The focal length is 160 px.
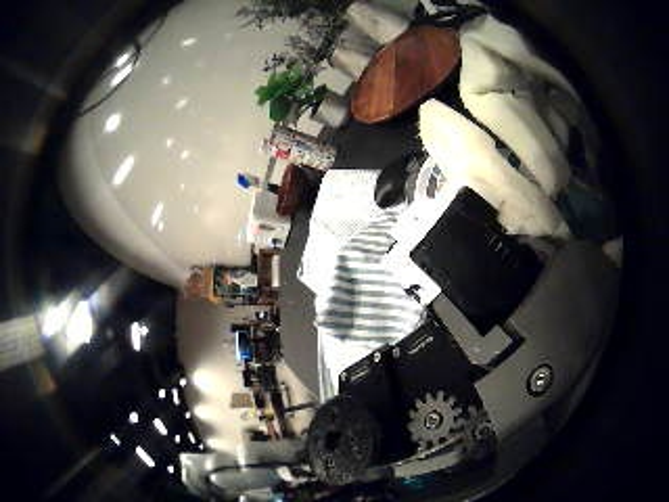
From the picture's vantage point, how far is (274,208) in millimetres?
708

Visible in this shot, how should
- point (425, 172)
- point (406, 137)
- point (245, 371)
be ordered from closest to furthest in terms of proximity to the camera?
point (425, 172) < point (406, 137) < point (245, 371)

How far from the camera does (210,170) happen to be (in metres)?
0.681

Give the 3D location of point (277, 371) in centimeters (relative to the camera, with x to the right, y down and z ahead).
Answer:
(-185.1, 410.1, 423.8)

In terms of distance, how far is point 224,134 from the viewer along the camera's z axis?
521 millimetres

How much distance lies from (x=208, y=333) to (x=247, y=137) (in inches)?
241.32

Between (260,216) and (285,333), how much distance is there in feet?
1.711

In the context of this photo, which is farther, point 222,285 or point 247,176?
point 222,285

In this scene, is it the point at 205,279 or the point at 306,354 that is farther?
the point at 205,279

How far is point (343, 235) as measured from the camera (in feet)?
0.912

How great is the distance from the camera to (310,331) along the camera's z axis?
0.405 meters

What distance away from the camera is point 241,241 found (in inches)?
59.10

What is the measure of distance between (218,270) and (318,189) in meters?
2.458

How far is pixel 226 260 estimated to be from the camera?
6.259 ft

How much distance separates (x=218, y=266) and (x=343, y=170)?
2533mm

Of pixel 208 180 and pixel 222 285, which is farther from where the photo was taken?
pixel 222 285

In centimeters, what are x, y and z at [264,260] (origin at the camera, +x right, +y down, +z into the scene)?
(-69.0, 12.4, 152.3)

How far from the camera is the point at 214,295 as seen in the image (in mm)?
1934

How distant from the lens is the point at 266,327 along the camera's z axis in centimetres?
437.6

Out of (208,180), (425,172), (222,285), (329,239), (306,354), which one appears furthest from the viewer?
(222,285)

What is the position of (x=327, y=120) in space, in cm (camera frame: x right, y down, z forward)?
(-1.4, -33.1, 33.8)

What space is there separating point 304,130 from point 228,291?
1583mm

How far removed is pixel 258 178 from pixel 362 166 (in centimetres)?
46.6
